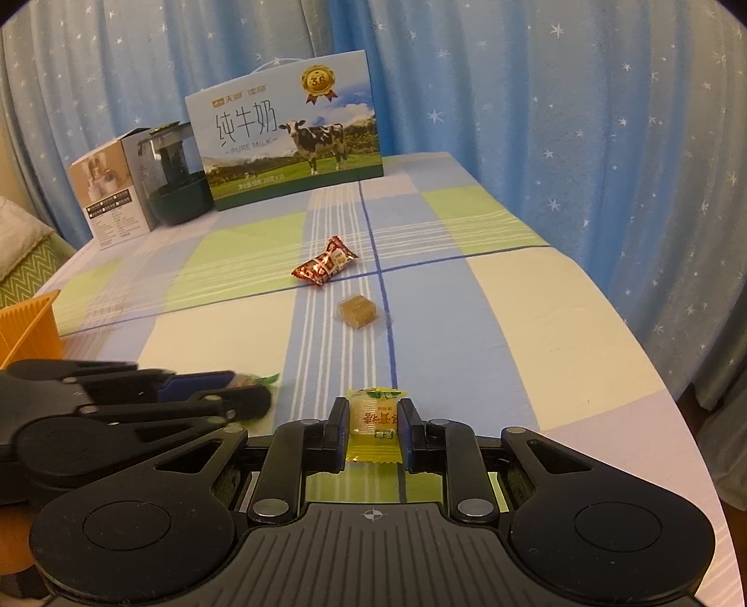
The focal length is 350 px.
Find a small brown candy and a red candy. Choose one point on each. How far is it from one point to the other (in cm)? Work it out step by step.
Small brown candy: at (356, 310), depth ≈ 24.7 cm
Red candy: at (317, 271), depth ≈ 29.0 cm
Gap in the image plane ≈ 4.9 cm
Depth gap = 29.0 − 24.7 = 4.3 cm
Straight-line distance = √(gap in the image plane² + depth gap²) = √(4.9² + 4.3²) = 6.5 cm
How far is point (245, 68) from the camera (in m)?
0.619
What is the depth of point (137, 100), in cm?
65.0
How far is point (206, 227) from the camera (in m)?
0.458
